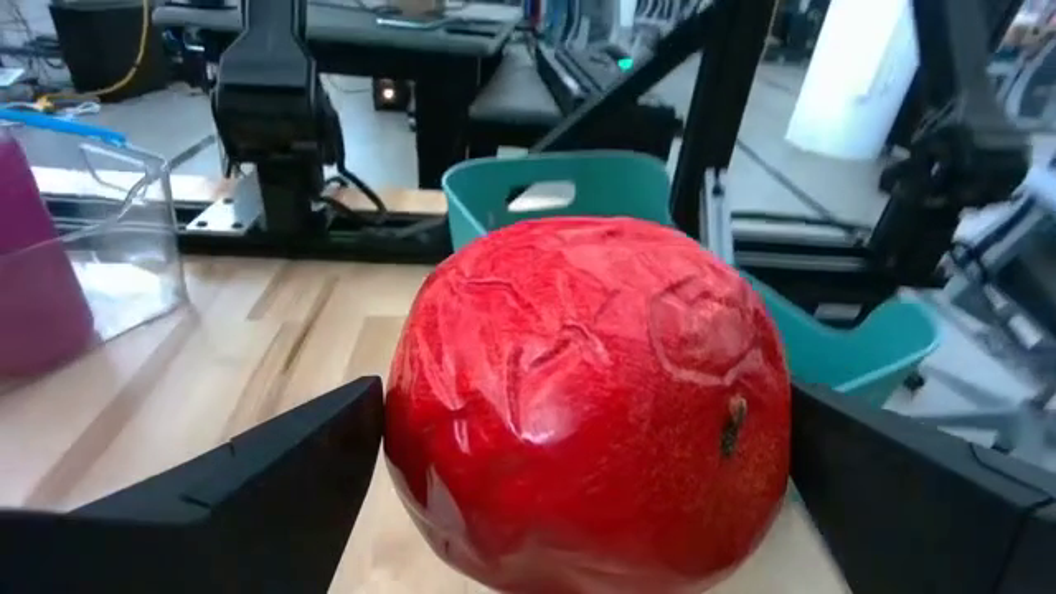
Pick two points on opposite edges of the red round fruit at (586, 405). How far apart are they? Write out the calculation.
True span ≈ 7.1 cm
Opposite edges: (386, 405), (791, 405)
Apparent span = 791 - 386 = 405 px
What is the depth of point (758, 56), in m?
0.413
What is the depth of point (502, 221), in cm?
40.9
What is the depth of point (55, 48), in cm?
345.7
